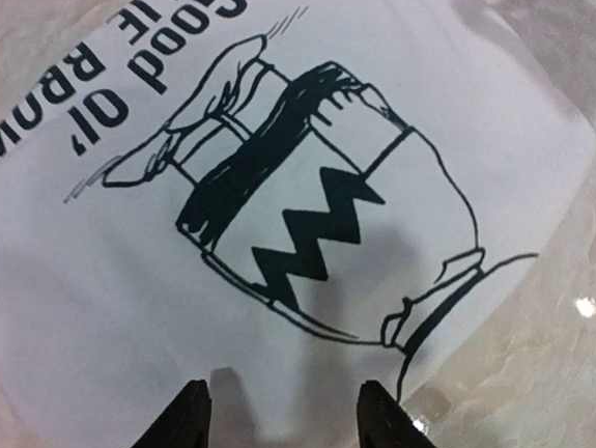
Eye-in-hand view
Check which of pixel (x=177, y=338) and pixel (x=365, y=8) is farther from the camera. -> pixel (x=365, y=8)
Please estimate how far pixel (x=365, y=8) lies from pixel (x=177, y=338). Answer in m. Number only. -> 0.138
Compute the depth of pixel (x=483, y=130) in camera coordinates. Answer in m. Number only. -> 0.123
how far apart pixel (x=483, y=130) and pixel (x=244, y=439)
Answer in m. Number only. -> 0.144
